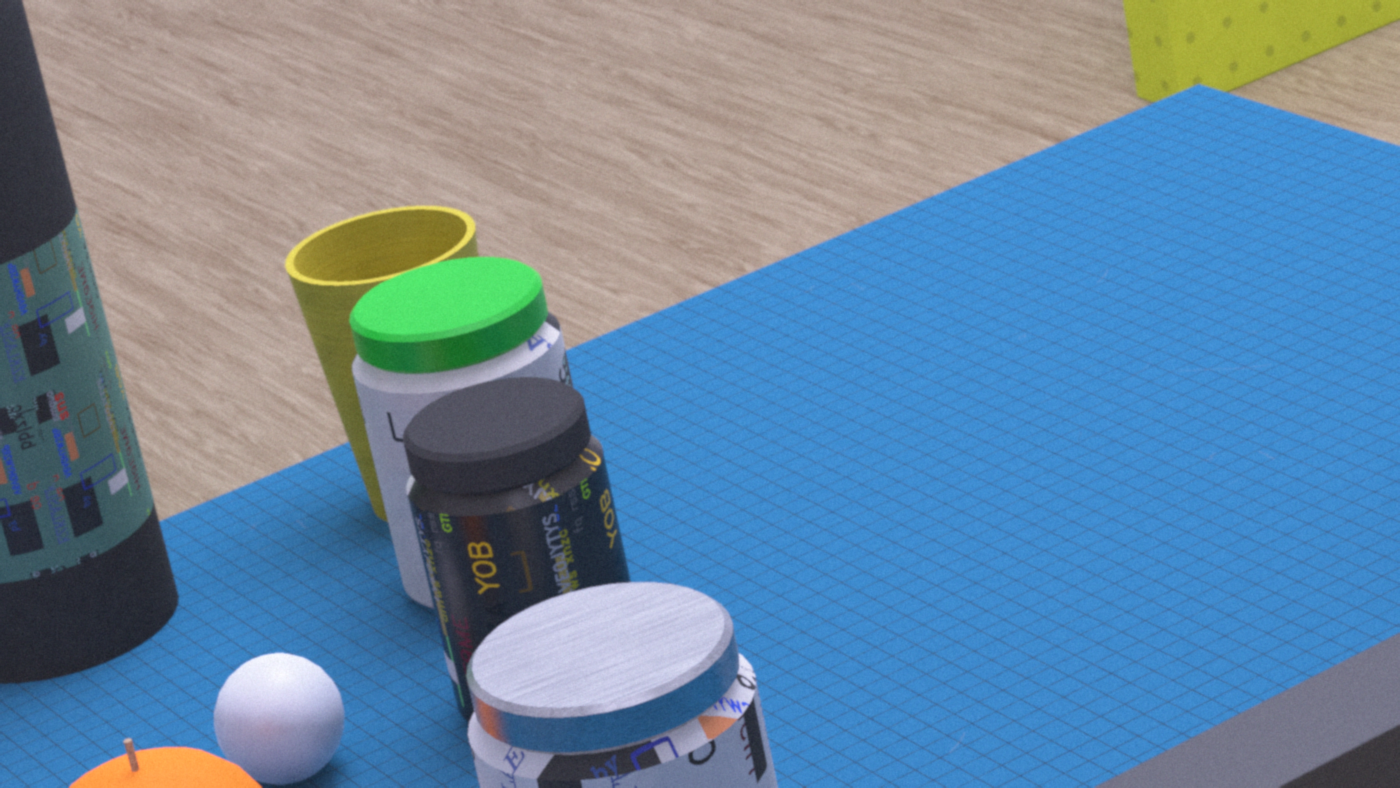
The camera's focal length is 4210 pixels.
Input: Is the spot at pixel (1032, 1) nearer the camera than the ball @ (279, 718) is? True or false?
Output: False
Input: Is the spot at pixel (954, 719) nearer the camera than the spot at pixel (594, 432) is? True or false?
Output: True
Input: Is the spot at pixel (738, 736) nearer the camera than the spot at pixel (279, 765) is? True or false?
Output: True
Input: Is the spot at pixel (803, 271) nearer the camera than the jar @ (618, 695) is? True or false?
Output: False
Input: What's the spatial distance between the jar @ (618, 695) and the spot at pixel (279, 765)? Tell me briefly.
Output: Just about 0.8 feet.
